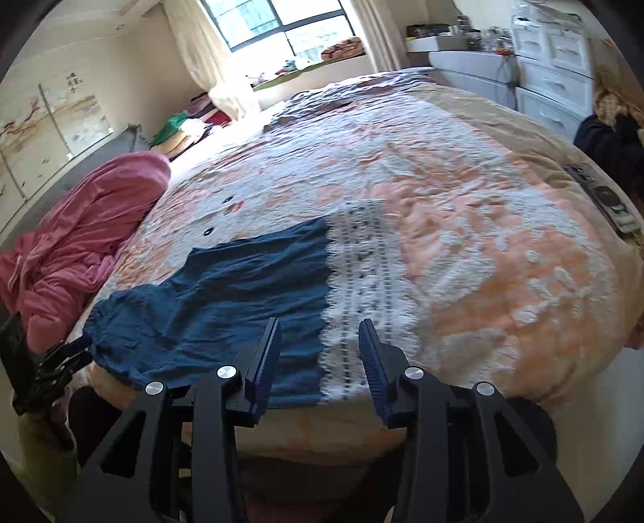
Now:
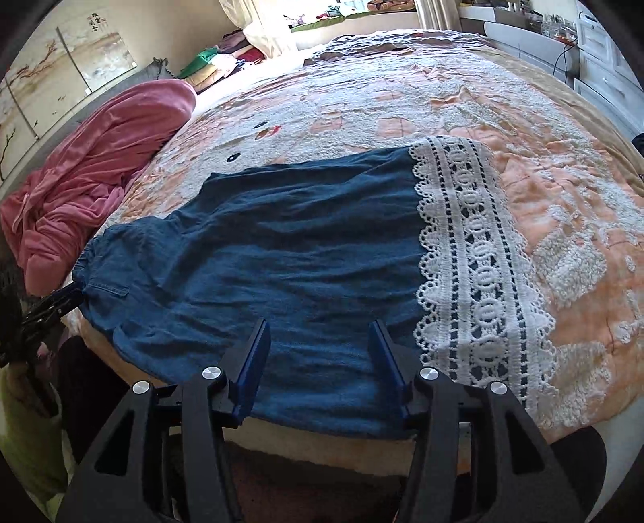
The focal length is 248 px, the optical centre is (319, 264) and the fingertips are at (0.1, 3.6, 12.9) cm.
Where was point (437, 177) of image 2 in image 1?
[342, 236]
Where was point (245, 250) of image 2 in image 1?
[221, 304]
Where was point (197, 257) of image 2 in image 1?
[189, 312]
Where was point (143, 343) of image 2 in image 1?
[155, 372]
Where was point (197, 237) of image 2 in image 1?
[187, 299]
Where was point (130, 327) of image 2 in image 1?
[142, 366]
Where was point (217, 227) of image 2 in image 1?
[202, 290]
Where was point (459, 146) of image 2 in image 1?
[360, 208]
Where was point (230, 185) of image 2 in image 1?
[208, 258]
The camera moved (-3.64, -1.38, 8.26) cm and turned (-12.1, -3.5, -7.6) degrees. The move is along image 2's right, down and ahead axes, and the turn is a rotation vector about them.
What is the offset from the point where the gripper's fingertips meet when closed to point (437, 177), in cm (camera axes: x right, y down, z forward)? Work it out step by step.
Same point in image 1: (342, 236)
Lens distortion: too large to triangulate
Estimated depth ≈ 14.8 cm
Right of the camera ≈ 8.0 cm
Down from the camera ≈ -6.0 cm
Offset = (right, down, depth) - fingertips = (8.0, -6.0, 14.8) - (0.1, 3.6, 12.9) = (7.9, -9.6, 1.9) cm
Between the fingers? no
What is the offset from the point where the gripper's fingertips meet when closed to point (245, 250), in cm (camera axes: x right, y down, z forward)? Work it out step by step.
Same point in image 1: (221, 304)
Lens distortion: too large to triangulate
Estimated depth ≈ 18.2 cm
Right of the camera ≈ -5.6 cm
Down from the camera ≈ -1.1 cm
Offset = (right, down, depth) - fingertips = (-5.6, -1.1, 18.2) - (0.1, 3.6, 12.9) = (-5.7, -4.7, 5.3) cm
Between the fingers? no
